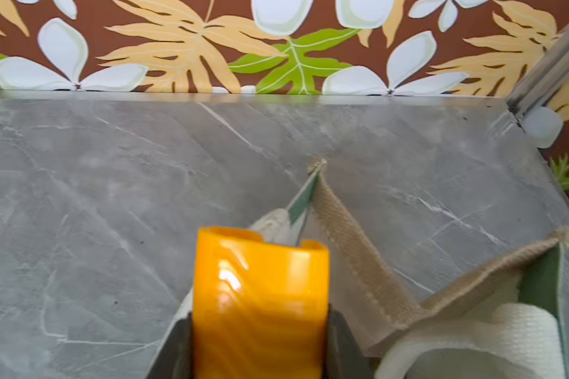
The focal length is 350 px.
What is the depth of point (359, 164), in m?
0.483
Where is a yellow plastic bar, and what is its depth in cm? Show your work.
Pixel: (260, 300)
Edges: (193, 338), (323, 346)
Apparent size = √((323 - 193)² + (346 - 338)²) = 130 px
Actual size ≈ 3.1 cm
Depth = focal length · actual size / apparent size = 350 · 3.1 / 130 = 8.3 cm
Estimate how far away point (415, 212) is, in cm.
44.6
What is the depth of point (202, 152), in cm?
47.8
